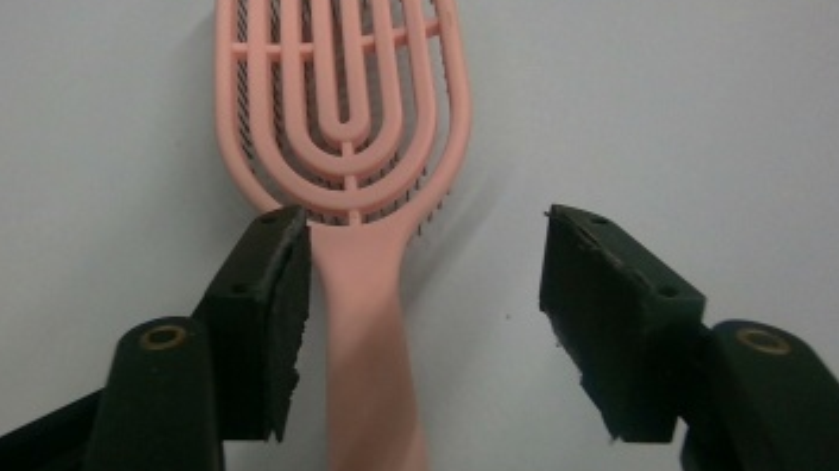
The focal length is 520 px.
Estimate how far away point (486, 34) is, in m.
0.201
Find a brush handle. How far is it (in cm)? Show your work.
Position in the image: (374, 426)
Edges: (329, 364), (407, 358)
Size in the image = sqrt((407 - 329)^2 + (364 - 358)^2) = 78 px
True size ≈ 2.0 cm
Distance = focal length * true size / size in the image = 520 * 2.0 / 78 = 13.3 cm
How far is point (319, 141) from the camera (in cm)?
15.3
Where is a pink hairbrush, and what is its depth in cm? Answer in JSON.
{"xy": [343, 105], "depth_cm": 15.5}
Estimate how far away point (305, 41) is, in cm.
16.0
